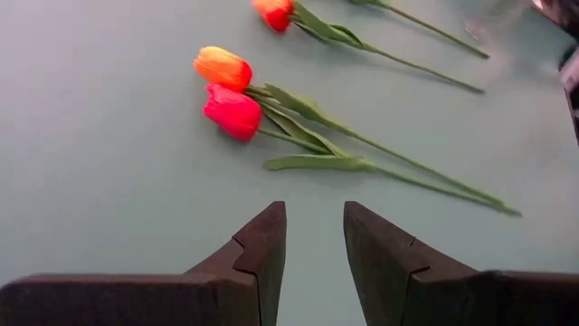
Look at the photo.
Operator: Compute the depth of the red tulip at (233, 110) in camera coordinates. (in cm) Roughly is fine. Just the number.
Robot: 21
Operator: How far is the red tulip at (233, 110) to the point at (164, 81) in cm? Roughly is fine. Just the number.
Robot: 7
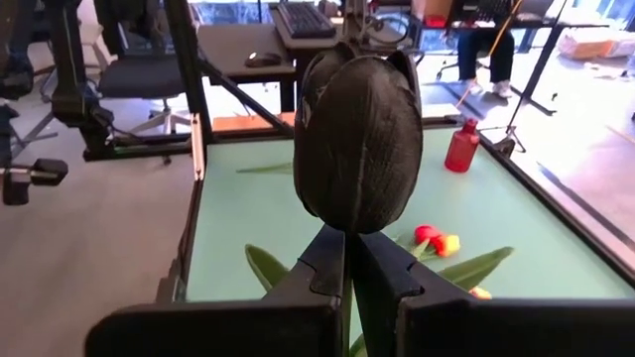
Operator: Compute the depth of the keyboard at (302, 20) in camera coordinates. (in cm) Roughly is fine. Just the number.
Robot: 118
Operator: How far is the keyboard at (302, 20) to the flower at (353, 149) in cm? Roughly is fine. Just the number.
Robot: 124
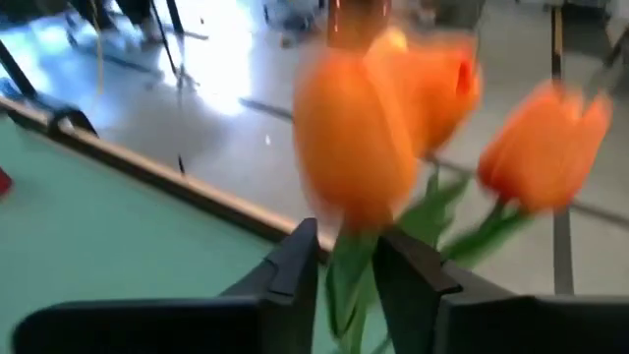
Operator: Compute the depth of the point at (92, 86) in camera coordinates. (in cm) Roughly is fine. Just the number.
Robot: 239
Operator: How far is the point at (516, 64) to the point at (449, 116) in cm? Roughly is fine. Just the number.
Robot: 332
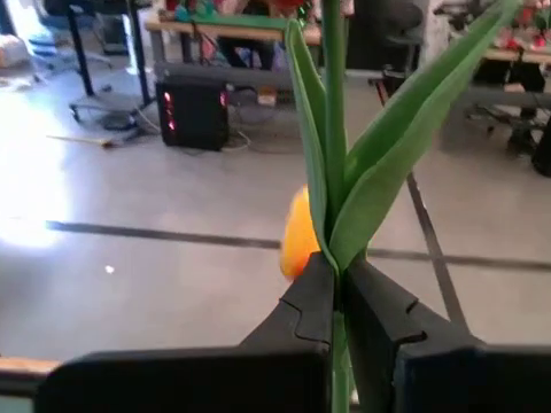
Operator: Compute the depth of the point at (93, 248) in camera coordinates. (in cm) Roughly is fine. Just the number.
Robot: 198
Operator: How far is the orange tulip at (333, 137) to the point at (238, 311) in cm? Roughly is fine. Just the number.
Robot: 161
